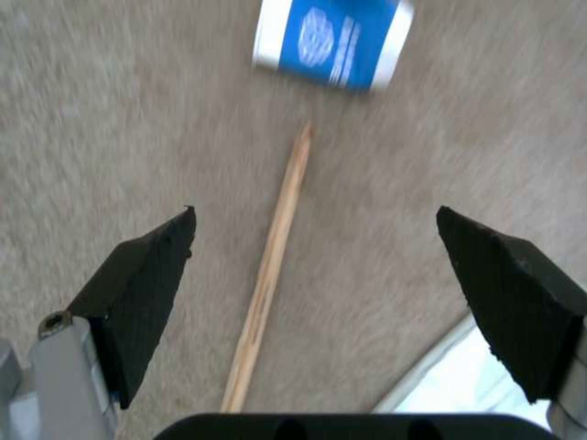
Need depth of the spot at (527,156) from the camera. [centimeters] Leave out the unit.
24

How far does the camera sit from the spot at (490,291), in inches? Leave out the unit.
4

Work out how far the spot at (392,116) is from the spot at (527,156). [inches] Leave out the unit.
5

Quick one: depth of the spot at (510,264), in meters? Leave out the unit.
0.08

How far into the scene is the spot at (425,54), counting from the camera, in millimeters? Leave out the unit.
227

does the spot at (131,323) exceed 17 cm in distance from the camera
No.

